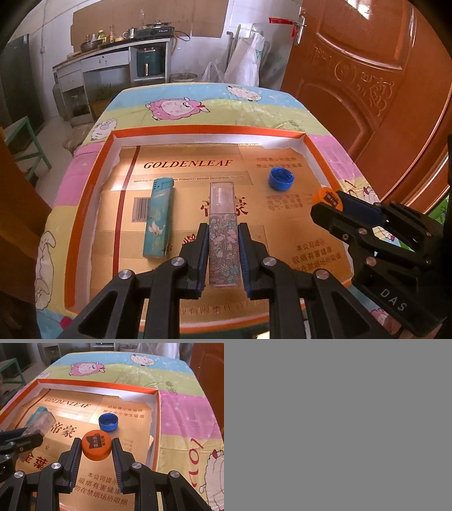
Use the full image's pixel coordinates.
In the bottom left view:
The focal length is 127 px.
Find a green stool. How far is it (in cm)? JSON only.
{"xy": [8, 365], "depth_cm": 115.7}
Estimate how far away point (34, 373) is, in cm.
206.2
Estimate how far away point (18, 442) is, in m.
0.12
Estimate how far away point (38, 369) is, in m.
2.20
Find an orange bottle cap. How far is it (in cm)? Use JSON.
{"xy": [96, 448], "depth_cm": 11.3}
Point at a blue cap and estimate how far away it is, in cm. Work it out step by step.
Position in the image: (108, 422)
Edge pixels: (98, 422), (118, 422)
Size in pixels = 118 - 98 = 20 px
Physical size: about 3.0 cm
Depth = focal length * physical size / size in pixels = 127 * 3.0 / 20 = 19.1 cm
